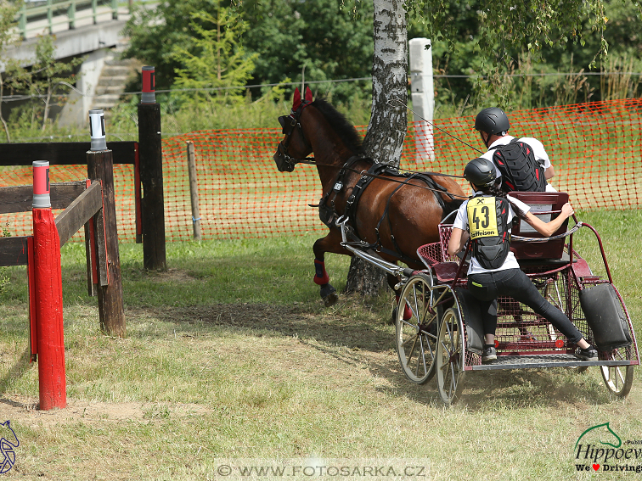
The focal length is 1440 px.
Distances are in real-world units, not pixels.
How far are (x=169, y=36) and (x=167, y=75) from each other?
5.23 ft

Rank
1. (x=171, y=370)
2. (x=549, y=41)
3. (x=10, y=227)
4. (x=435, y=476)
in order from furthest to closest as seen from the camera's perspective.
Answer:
(x=10, y=227), (x=549, y=41), (x=171, y=370), (x=435, y=476)

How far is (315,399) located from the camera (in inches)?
384

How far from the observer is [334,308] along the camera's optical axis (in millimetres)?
14773

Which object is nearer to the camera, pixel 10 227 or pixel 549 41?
pixel 549 41

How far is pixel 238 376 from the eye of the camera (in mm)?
10813

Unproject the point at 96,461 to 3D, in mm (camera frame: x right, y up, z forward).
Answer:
(-1243, -1222, 7966)

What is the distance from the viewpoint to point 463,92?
123 feet

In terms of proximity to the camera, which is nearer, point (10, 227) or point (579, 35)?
point (579, 35)

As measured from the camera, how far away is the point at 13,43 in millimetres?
37822

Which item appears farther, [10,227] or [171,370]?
[10,227]

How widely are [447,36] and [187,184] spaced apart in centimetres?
1584

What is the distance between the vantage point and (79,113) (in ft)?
143

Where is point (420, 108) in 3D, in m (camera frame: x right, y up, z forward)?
(2.02, 2.68, 29.12)

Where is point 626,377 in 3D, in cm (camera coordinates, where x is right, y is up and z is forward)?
(196, -88, 922)

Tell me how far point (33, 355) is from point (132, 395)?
102cm

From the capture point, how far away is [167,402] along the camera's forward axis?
31.9 feet

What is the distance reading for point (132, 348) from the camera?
39.5 feet

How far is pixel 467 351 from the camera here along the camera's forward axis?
29.3 ft

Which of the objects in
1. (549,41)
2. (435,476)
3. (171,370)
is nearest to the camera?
(435,476)

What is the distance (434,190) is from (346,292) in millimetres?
4037

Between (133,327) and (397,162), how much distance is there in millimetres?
3190

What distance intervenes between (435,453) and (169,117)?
28313mm
